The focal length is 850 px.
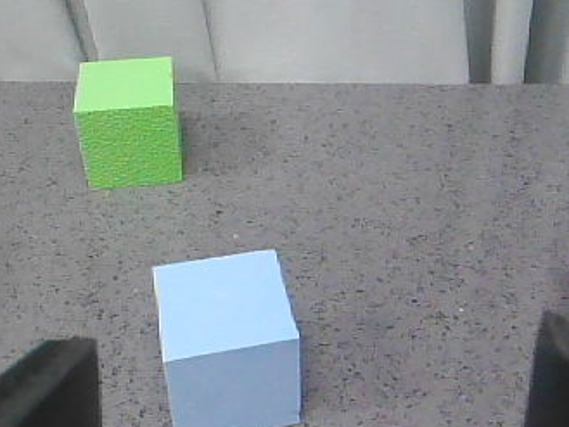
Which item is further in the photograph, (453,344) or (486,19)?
(486,19)

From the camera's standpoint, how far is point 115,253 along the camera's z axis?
50.9cm

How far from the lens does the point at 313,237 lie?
0.515 meters

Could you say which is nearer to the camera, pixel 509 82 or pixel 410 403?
pixel 410 403

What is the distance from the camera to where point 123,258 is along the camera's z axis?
505mm

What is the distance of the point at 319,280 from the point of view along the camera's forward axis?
0.486m

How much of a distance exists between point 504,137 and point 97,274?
29.4cm

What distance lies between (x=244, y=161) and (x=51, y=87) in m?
0.183

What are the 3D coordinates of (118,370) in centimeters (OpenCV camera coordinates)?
(-8.5, 8.0, 44.0)

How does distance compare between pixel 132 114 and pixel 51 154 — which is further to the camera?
pixel 51 154

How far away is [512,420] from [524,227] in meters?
0.147

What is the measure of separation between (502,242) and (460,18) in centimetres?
20.1

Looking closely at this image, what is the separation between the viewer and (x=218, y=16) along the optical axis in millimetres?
637

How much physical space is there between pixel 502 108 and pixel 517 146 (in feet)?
0.161

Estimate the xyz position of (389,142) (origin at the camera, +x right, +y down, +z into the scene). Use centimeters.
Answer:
(7.4, -5.0, 59.0)

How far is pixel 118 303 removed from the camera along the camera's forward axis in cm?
47.7

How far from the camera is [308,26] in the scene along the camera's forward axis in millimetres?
634

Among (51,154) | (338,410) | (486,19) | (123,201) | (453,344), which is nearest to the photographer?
(338,410)

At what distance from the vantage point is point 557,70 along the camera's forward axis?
0.673 metres

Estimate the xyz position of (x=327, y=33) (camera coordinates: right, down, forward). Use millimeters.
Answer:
(33, -136, 636)

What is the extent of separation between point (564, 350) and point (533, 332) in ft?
1.203

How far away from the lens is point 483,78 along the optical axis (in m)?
0.665

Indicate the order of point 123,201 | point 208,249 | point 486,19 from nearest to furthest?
point 208,249 < point 123,201 < point 486,19
